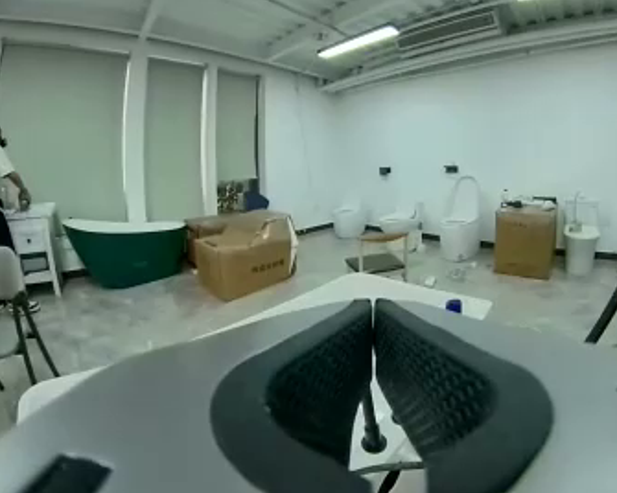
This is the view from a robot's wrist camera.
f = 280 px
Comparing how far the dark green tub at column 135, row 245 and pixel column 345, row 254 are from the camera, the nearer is the dark green tub at column 135, row 245.
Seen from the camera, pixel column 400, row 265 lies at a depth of 7 ft.
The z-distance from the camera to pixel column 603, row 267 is 7 ft.
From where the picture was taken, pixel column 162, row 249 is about 10 ft away.
